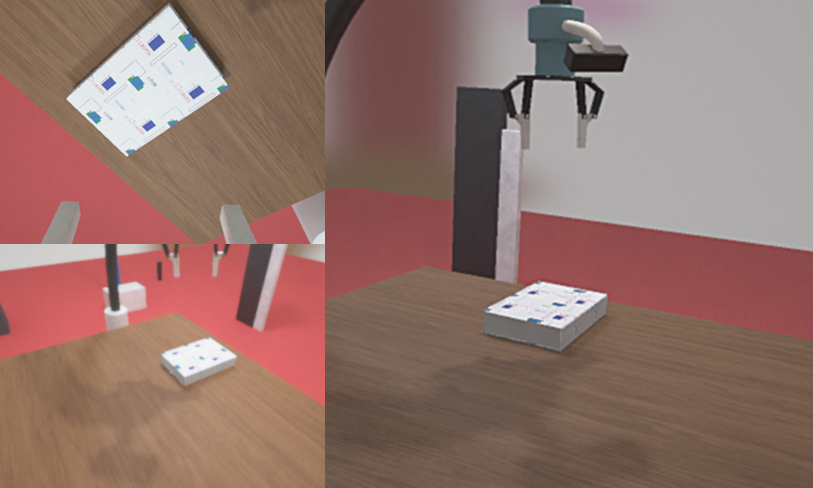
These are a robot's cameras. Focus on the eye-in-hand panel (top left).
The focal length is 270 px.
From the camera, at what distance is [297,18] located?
1.092 feet

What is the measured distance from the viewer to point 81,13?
0.335m

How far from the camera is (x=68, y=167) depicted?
132.2 centimetres

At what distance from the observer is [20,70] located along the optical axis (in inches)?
14.70

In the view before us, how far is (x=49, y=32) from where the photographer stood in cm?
34.7

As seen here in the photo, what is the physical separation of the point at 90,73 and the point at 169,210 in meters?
0.290

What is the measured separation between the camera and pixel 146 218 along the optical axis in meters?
1.483

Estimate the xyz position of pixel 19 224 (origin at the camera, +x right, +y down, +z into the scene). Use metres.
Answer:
(-0.869, 0.621, 1.556)

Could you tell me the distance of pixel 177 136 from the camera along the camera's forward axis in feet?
1.375

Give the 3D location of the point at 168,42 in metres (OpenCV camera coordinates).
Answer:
(0.006, -0.092, 0.318)

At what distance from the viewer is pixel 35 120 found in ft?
3.907

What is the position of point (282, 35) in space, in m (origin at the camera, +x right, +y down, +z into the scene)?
(0.146, -0.105, 0.342)

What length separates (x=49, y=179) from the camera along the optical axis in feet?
4.486
